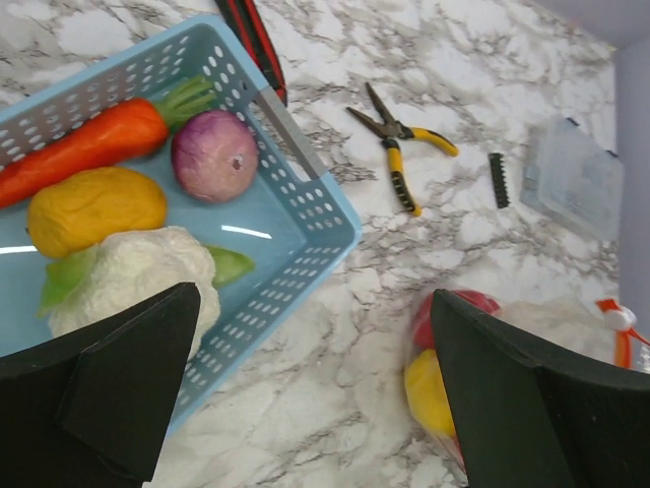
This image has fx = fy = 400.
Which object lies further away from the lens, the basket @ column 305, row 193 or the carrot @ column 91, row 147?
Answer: the basket
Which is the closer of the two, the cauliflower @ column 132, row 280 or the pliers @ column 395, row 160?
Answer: the cauliflower
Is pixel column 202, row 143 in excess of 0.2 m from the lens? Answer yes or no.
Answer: yes
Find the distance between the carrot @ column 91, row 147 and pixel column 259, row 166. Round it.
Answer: 0.14 m
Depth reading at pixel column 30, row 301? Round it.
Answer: 0.29 m
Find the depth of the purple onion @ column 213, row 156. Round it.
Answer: 0.30 m
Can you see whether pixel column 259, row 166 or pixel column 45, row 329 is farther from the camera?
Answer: pixel column 259, row 166
